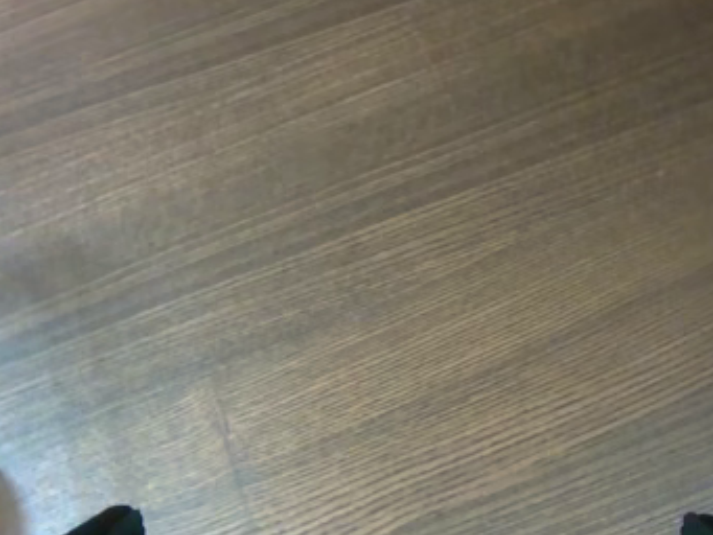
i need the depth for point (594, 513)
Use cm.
28.7 centimetres
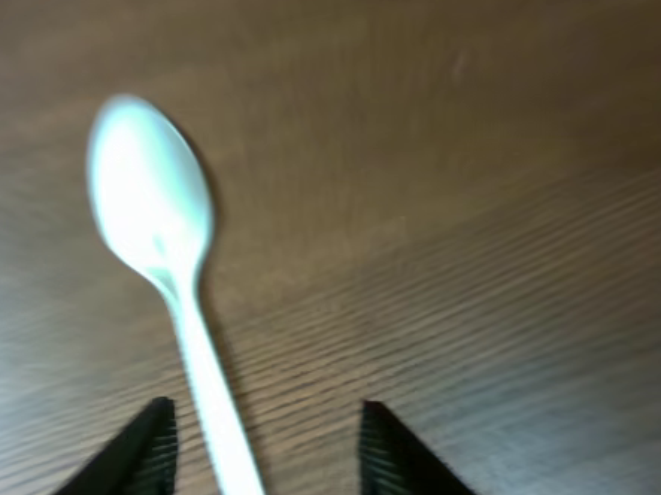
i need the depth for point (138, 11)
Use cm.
15.6 centimetres
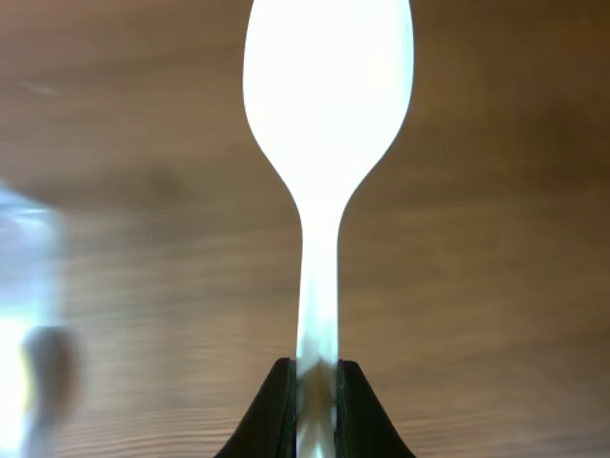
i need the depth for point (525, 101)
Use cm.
25.0 centimetres
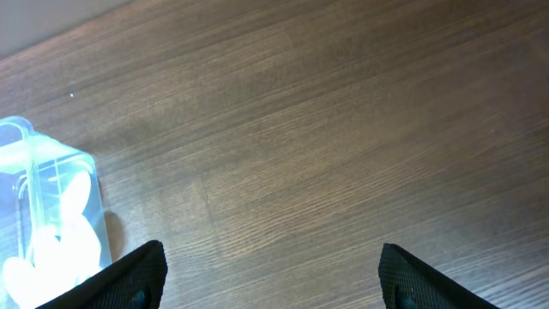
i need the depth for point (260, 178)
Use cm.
32.0 centimetres
